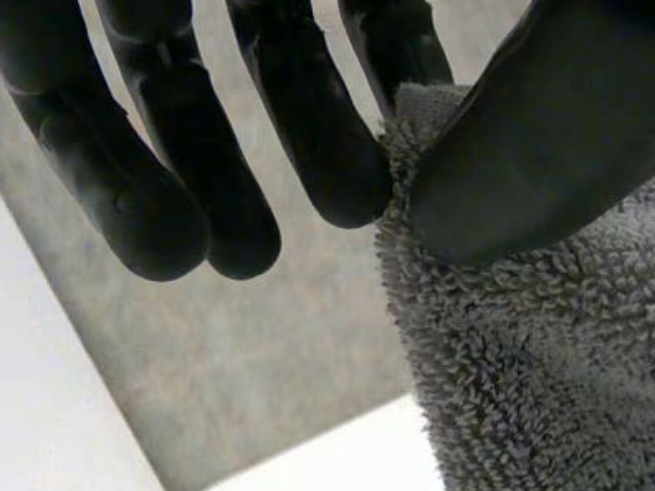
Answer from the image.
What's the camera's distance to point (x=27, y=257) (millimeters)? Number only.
708
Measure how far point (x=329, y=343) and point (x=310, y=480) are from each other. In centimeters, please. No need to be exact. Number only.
16
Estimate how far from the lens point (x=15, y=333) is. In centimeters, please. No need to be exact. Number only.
61
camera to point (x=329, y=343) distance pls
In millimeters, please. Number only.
740
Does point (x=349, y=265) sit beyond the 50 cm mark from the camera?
yes
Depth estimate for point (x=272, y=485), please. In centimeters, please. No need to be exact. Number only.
68
